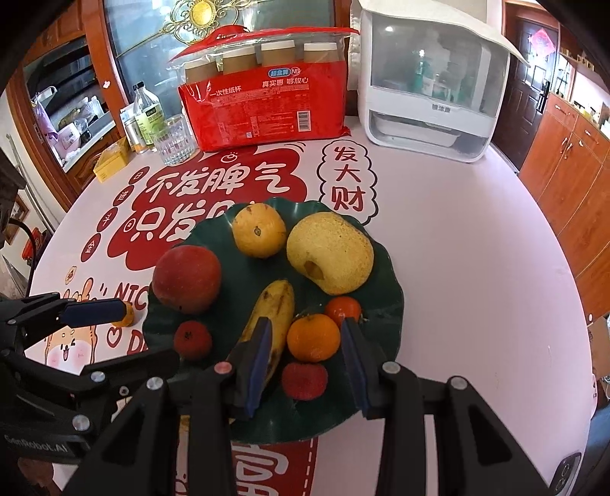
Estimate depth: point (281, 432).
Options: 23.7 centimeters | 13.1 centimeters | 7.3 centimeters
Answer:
13.1 centimeters
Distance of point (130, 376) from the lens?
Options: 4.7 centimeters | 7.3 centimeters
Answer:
7.3 centimeters
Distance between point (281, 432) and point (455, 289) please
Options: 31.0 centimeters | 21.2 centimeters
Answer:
21.2 centimeters
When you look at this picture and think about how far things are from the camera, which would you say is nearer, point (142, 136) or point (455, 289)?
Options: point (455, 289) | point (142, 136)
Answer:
point (455, 289)
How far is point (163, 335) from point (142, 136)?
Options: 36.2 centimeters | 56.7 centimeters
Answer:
56.7 centimeters
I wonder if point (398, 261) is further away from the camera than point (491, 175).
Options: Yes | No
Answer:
No
